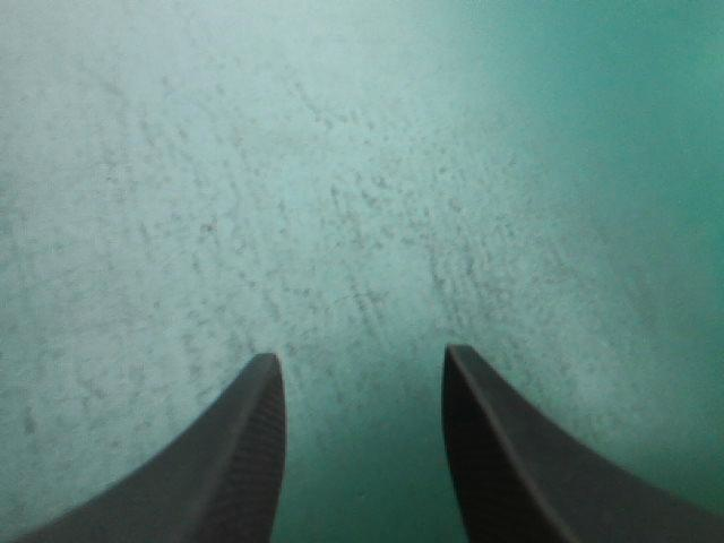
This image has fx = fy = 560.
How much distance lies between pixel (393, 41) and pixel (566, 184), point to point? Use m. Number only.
0.160
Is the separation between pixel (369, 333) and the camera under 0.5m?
Yes
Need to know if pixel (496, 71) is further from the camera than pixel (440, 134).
Yes
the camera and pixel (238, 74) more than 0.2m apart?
Yes
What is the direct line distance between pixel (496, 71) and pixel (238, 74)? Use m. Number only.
0.208
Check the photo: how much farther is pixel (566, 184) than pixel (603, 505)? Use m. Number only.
0.339
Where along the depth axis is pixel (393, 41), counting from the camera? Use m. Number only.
0.396
